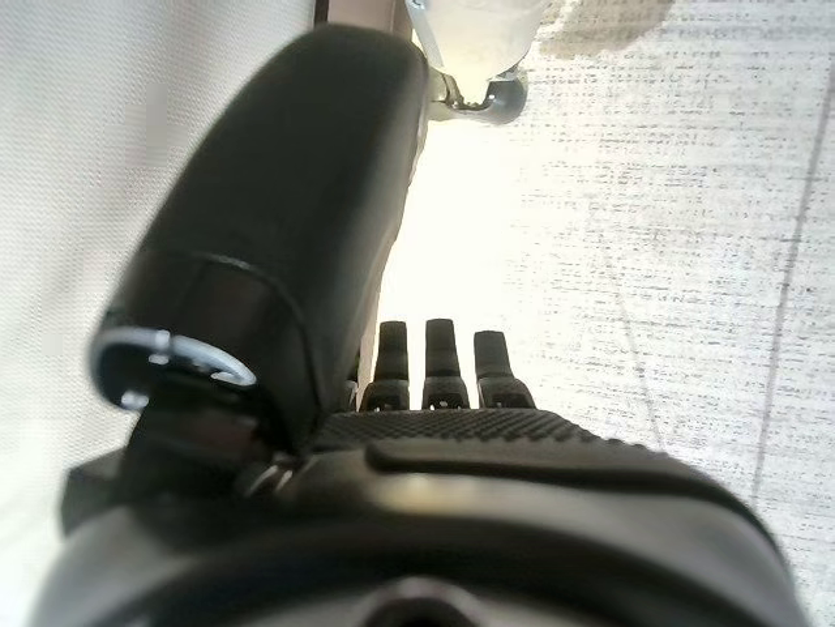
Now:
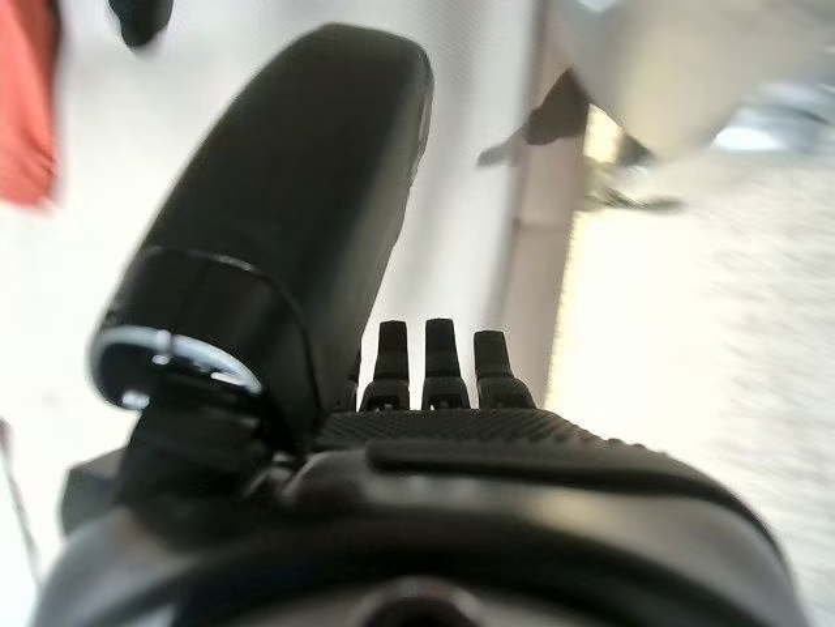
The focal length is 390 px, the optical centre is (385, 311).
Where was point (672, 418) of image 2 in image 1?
[521, 326]
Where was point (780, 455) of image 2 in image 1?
[607, 353]
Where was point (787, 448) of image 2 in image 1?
[612, 347]
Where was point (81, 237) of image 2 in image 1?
out of view
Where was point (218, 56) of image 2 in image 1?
out of view
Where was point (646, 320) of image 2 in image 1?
[501, 235]
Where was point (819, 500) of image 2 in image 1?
[638, 391]
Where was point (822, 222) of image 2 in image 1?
[649, 138]
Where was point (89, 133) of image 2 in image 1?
out of view
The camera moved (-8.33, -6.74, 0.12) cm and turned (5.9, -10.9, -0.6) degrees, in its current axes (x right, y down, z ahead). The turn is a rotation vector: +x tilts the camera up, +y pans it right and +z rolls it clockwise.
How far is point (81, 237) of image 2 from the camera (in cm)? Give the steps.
In image 1: out of view, so can't triangulate
Depth ≈ 32.1 cm
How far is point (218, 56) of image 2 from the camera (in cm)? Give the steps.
In image 1: out of view, so can't triangulate
Depth ≈ 26.2 cm
